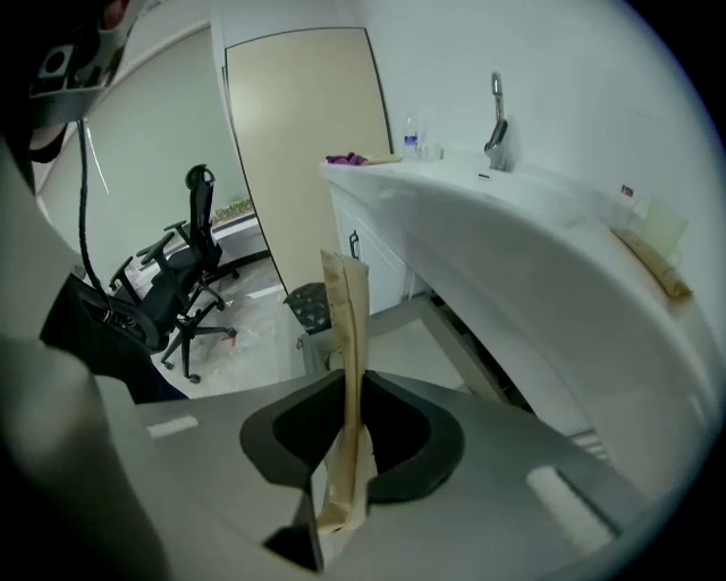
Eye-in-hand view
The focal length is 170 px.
Along the viewing direction, how far away is the thin tan paper packet at (x=343, y=306)?
A: 0.01 m B: 0.05 m C: 0.11 m D: 0.03 m

C

Which is closer to where the photo was taken from, pixel (x=396, y=148) or pixel (x=227, y=261)?
A: pixel (x=227, y=261) B: pixel (x=396, y=148)

B

For this image, determine the depth of pixel (x=262, y=306).
A: 2.39 m B: 0.34 m C: 1.24 m D: 0.65 m

C

Which sits closer to the camera, pixel (x=393, y=149) or pixel (x=339, y=429), in this frame?
A: pixel (x=393, y=149) B: pixel (x=339, y=429)

B

